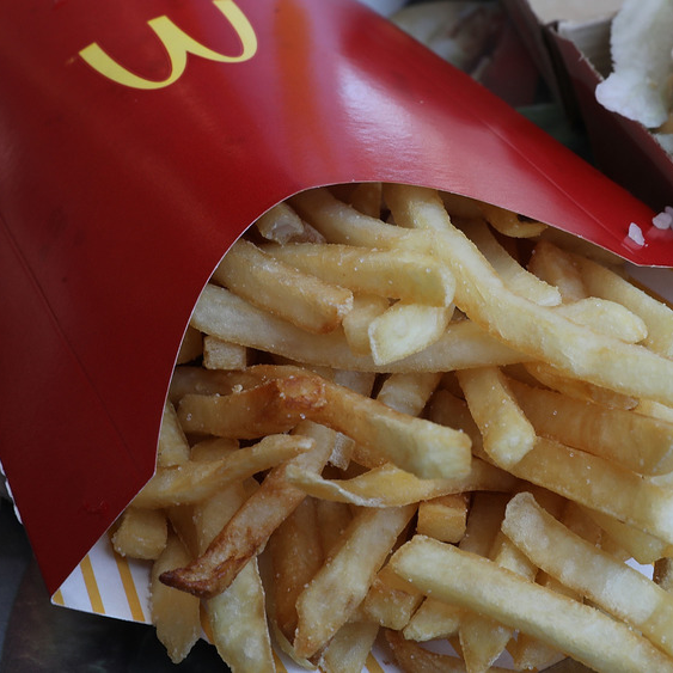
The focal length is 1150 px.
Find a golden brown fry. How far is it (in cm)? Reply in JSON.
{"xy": [252, 521], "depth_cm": 17.7}
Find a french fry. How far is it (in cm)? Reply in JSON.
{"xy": [595, 347], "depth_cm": 17.2}
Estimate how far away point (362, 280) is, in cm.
18.5
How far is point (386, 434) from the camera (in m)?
0.17
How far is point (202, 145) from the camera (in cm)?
20.7
